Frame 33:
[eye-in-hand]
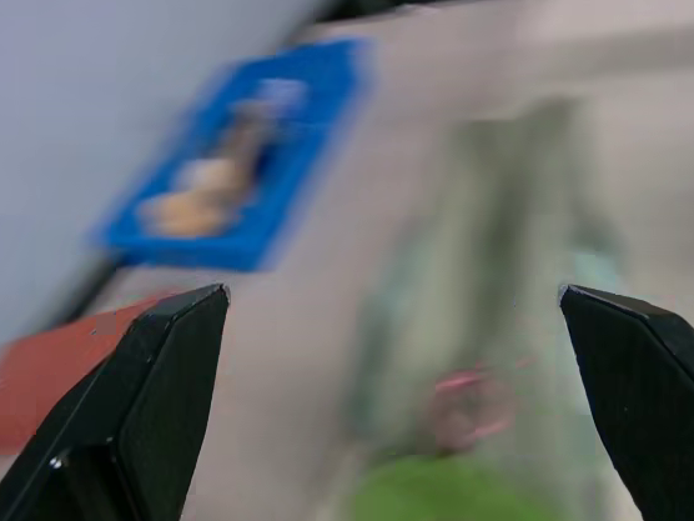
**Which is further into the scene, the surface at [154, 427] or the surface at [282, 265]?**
the surface at [282, 265]

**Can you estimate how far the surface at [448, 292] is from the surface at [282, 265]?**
approx. 19.8 cm

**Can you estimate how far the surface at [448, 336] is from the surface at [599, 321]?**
approx. 25.6 cm

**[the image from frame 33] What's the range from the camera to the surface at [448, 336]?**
approx. 34.1 cm

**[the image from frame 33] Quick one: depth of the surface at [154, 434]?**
approx. 6.7 cm

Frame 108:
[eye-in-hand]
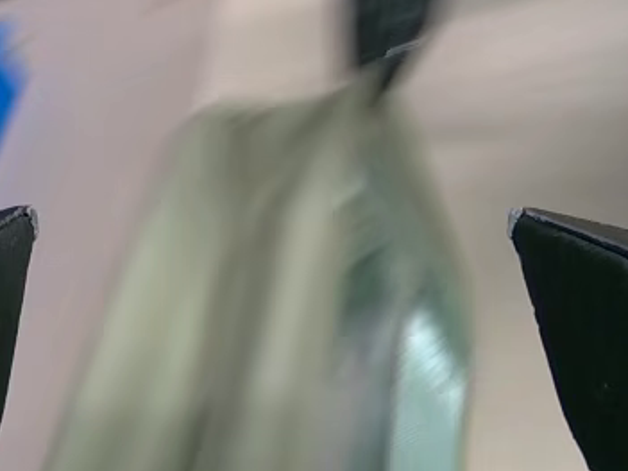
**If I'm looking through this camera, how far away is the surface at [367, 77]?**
approx. 20.7 cm

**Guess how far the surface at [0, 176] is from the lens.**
approx. 52.3 cm

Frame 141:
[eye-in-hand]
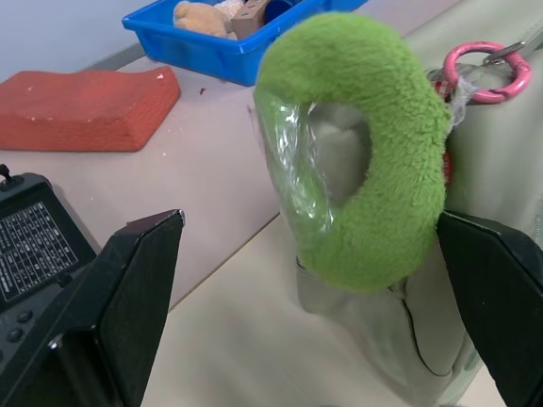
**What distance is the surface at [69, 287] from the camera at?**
approx. 6.5 cm

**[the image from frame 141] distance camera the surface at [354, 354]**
approx. 20.2 cm

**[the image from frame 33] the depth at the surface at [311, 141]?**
approx. 55.6 cm

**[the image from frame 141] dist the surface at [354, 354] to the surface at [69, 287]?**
approx. 17.4 cm

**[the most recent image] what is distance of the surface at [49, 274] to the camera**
approx. 26.3 cm

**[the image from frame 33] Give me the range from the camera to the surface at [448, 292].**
approx. 36.7 cm

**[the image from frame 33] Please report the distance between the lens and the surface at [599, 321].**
approx. 8.9 cm

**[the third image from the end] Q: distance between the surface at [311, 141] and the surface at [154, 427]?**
approx. 51.3 cm

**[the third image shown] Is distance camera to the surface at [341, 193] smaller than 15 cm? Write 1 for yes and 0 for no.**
1

